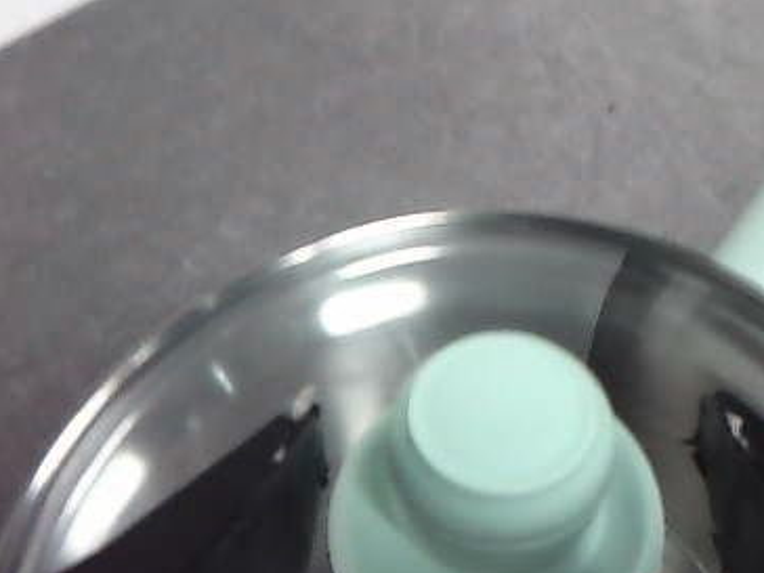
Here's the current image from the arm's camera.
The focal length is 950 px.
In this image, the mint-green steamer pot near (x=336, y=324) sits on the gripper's left.
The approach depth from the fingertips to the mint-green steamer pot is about three inches.
